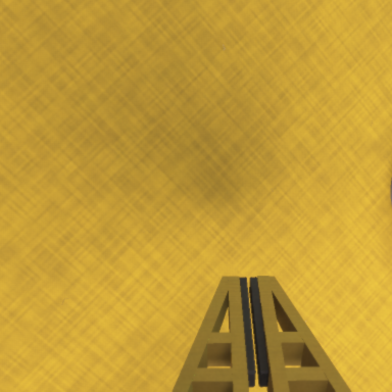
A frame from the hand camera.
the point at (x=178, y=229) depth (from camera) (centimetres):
15
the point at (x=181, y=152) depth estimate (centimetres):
15
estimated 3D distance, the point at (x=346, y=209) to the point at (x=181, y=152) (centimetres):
7
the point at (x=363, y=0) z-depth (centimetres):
16
